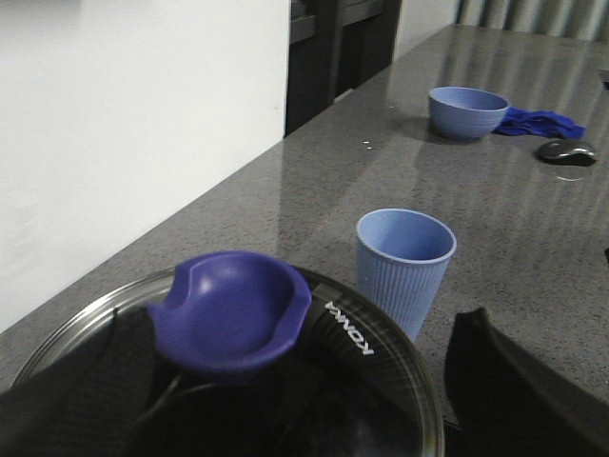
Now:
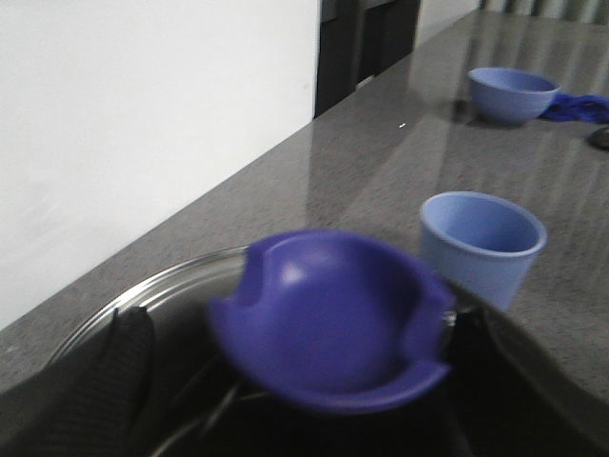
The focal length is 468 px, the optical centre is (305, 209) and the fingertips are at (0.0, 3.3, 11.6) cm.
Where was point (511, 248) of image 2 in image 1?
[428, 256]
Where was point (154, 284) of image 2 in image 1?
[113, 297]
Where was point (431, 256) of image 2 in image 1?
[364, 265]
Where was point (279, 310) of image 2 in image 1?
[195, 311]
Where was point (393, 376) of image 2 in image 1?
[260, 347]
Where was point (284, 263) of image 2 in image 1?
[202, 277]
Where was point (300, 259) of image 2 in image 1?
[214, 274]
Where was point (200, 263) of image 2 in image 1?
[153, 278]
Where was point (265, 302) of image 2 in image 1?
[186, 306]
